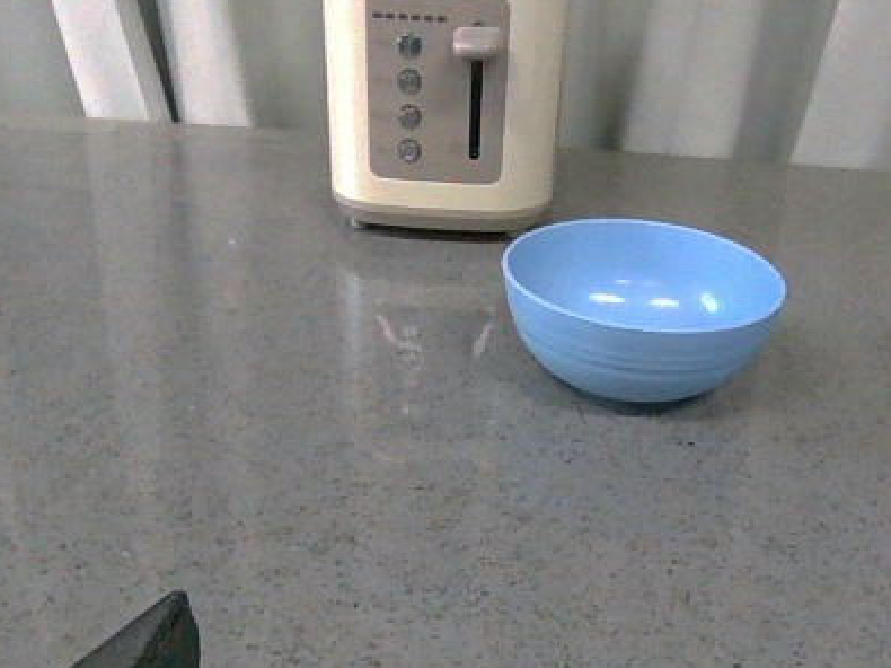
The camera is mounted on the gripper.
The blue bowl seen at (632, 332), left or right of the fingertips, and how much (mm)? 55 millimetres right
How far ahead of the fingertips, in the direction they point, is the blue bowl seen at (632, 332) (mm)? approximately 269 millimetres
